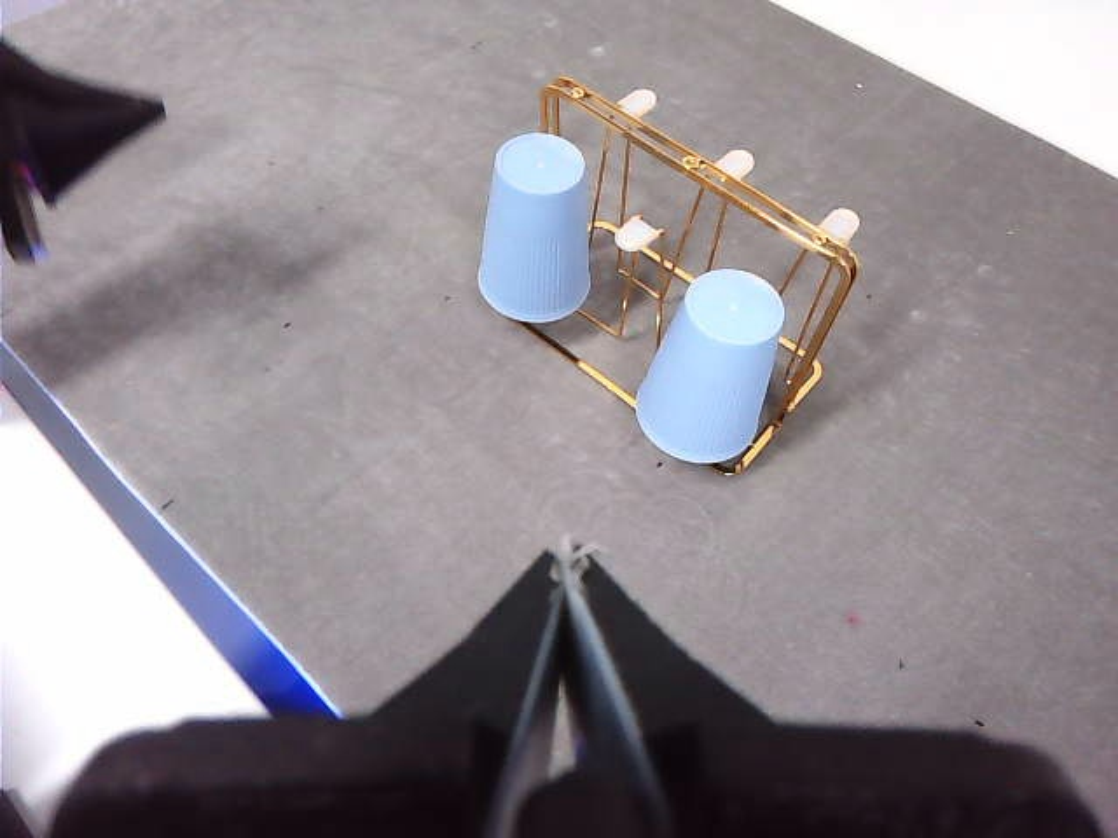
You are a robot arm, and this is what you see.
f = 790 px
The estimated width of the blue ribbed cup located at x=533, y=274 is 68 mm.
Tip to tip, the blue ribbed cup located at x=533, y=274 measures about 129 mm.
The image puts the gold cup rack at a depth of 486 mm.
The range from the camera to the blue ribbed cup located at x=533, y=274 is 526 mm.
